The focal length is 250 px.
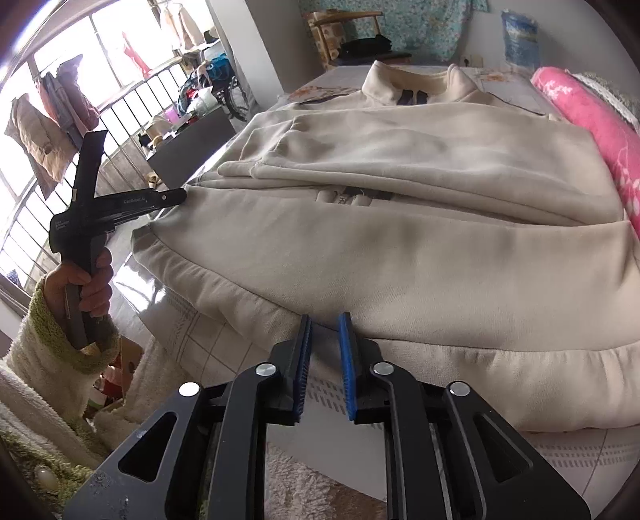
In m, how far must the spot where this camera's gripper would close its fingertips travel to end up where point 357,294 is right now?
0.025

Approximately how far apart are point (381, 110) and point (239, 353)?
0.290 m

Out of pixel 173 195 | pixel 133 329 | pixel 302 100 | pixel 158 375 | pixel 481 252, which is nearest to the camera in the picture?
pixel 481 252

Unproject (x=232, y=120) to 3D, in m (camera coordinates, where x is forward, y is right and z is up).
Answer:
(1.790, -0.833, 1.254)

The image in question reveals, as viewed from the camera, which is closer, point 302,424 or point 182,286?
point 302,424

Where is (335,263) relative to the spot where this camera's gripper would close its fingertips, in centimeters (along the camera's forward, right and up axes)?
(2.0, 0.4, 3.6)

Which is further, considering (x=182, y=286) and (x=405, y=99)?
(x=405, y=99)

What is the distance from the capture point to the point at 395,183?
17.0 cm

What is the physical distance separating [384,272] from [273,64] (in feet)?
5.756

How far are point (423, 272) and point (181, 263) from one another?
0.188 m

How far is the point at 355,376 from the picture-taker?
0.252 ft

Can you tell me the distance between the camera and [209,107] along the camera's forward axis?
1176 mm

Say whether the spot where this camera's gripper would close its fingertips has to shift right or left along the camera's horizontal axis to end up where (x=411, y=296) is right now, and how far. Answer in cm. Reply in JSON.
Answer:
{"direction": "right", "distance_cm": 4.3}

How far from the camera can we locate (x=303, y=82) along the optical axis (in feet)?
4.798

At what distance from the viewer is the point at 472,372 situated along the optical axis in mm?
91

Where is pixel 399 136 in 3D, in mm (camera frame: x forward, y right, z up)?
(214, 72, 125)

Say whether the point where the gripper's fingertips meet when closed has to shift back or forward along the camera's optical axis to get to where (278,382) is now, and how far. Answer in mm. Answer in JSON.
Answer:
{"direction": "back", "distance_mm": 54}

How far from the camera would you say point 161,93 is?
64.60 inches

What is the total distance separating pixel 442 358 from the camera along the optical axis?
97 mm

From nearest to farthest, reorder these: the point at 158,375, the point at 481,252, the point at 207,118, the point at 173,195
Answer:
1. the point at 481,252
2. the point at 158,375
3. the point at 173,195
4. the point at 207,118

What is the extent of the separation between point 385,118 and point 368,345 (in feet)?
0.826

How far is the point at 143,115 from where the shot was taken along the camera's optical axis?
160.1 centimetres

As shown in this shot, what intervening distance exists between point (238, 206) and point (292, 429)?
19.0cm

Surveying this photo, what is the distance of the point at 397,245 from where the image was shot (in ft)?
0.480

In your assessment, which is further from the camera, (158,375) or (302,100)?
(302,100)

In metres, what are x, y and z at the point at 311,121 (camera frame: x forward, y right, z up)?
(0.277, -0.020, 0.180)

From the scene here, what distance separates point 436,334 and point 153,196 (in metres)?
0.301
